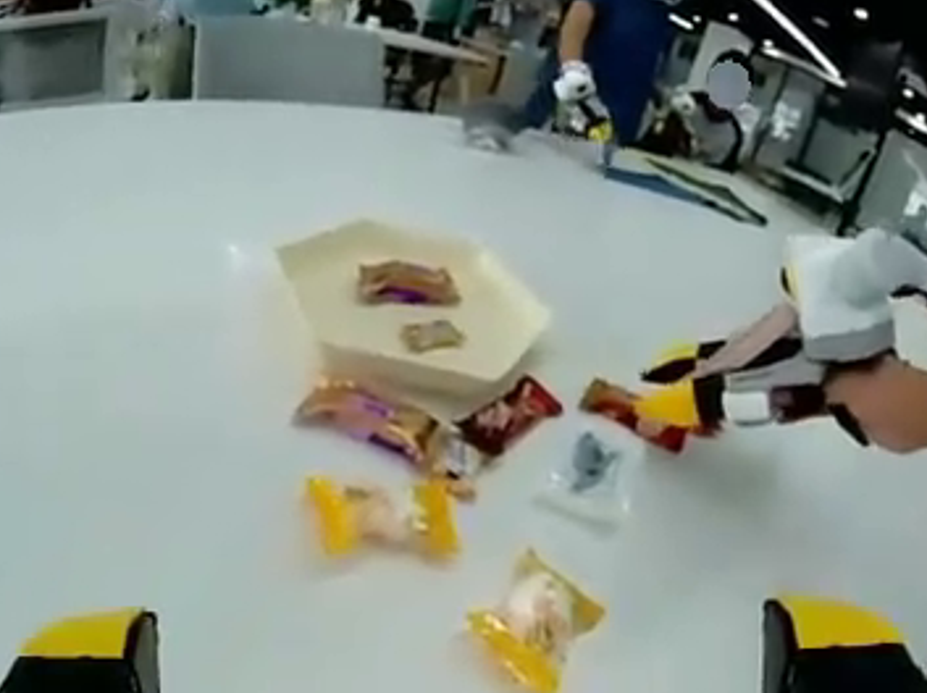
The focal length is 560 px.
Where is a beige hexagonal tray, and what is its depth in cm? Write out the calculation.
Pixel: (502, 318)
Edge pixels: (288, 282), (540, 337)
Span in the image = √((540 - 288)² + (337 - 282)²) = 258 px
Actual span ≈ 19.5 cm
Depth = focal length × actual span / span in the image = 560 × 19.5 / 258 = 42.3 cm
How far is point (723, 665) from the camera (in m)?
0.240
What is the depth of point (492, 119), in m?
0.943
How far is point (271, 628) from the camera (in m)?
0.210
